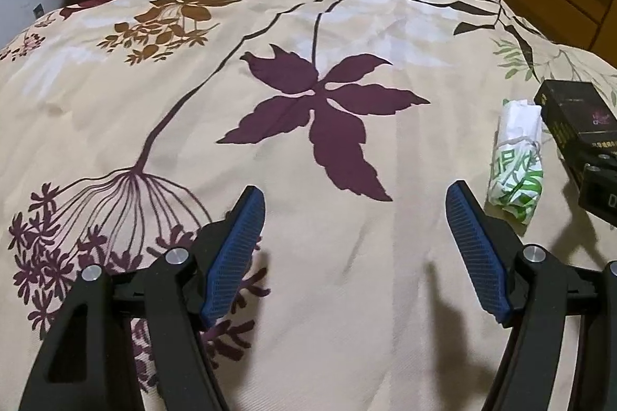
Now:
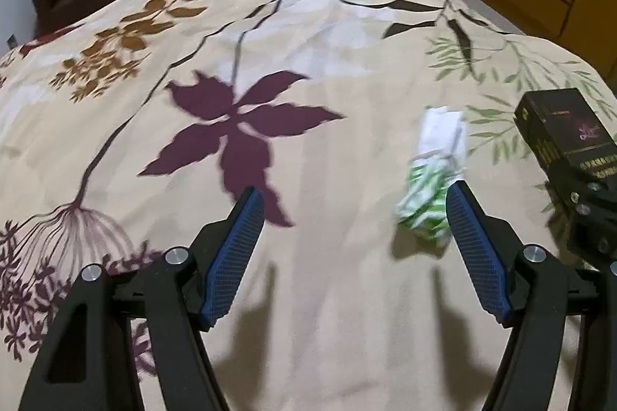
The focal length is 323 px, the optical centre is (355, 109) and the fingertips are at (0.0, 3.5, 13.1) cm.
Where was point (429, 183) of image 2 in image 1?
[522, 163]
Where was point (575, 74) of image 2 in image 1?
out of view
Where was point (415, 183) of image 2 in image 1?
[509, 164]
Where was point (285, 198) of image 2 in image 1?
[381, 174]
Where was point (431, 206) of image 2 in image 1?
[523, 185]
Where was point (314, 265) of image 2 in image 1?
[413, 239]
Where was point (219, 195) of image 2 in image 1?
[312, 167]
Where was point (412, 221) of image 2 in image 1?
[510, 197]
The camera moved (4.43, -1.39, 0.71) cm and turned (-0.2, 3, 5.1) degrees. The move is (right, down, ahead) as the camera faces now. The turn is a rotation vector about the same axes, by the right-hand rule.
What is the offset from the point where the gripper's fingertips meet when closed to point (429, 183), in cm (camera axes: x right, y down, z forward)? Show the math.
In image 1: (522, 163)
Lens distortion: too large to triangulate
Estimated depth ≈ 14.3 cm
Right of the camera ≈ 3.4 cm
Down from the camera ≈ 3.4 cm
From the fingertips = (right, down, depth) − fingertips = (3.4, 3.4, 14.3) − (0.0, 3.5, 13.1) = (3.4, -0.1, 1.2) cm
Between the fingers? maybe
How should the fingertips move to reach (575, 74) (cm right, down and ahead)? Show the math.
In image 1: out of view, so can't triangulate
Estimated depth ≈ 25.3 cm
Right of the camera ≈ 20.9 cm
Down from the camera ≈ -3.3 cm
From the fingertips = (right, down, depth) − fingertips = (20.9, -3.3, 25.3) − (0.0, 3.5, 13.1) = (20.9, -6.8, 12.2) cm
Between the fingers? no
